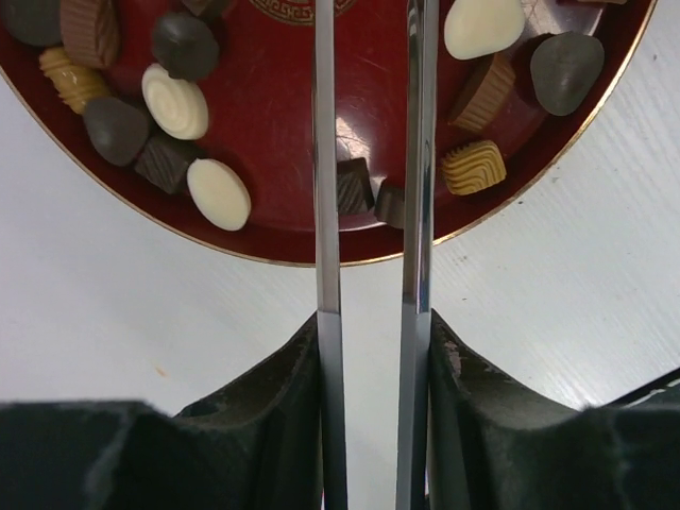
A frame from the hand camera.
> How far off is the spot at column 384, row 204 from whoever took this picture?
Judging by eye, the spot at column 384, row 204 is 229 millimeters from the camera.
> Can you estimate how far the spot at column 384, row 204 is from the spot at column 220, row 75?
Going straight from the spot at column 220, row 75 to the spot at column 384, row 204 covers 104 millimeters.
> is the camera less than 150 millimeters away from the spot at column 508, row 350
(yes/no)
no
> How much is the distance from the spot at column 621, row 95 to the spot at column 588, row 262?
The direct distance between the spot at column 621, row 95 and the spot at column 588, row 262 works out to 90 millimeters.
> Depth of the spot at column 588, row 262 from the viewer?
The spot at column 588, row 262 is at a depth of 247 millimeters.
